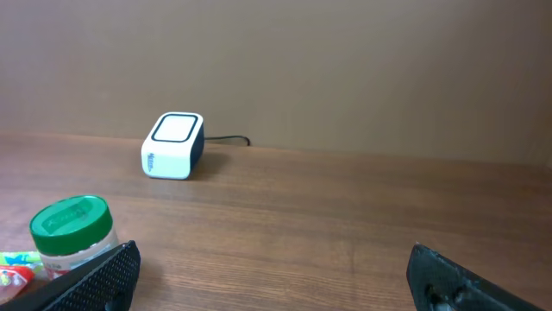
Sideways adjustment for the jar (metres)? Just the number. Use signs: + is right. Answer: -0.181
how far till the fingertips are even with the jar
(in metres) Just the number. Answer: 0.124
